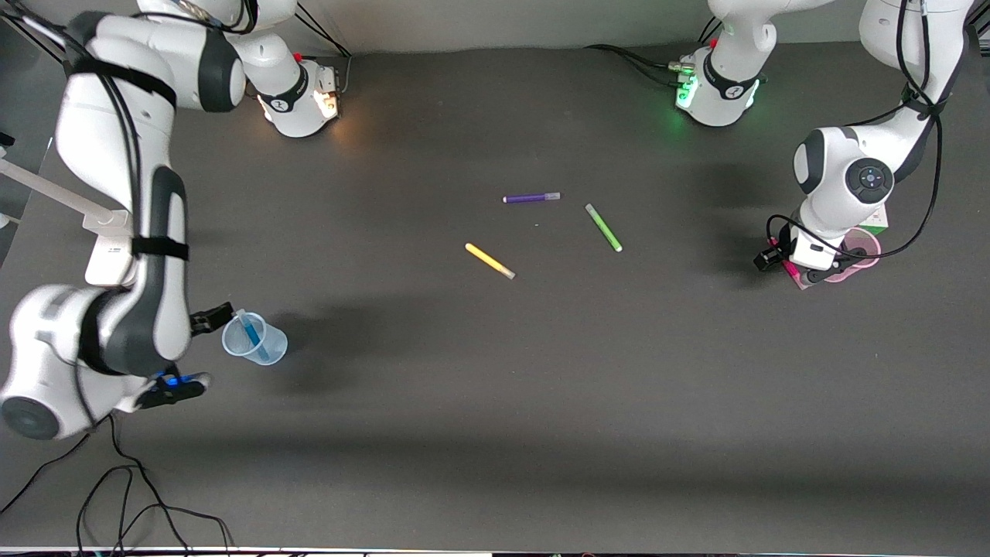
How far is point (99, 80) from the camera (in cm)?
58.6
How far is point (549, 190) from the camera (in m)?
1.19
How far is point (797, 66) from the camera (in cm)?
127.8
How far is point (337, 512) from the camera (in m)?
0.96
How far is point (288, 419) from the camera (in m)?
1.02
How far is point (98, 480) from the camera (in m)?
1.00
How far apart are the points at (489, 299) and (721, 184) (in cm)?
60.3
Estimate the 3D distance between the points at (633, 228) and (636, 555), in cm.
66.0
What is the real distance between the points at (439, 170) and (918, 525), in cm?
118.2
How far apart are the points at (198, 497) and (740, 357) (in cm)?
111.1
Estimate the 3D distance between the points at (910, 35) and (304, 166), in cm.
116.2
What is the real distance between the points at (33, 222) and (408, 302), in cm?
96.0
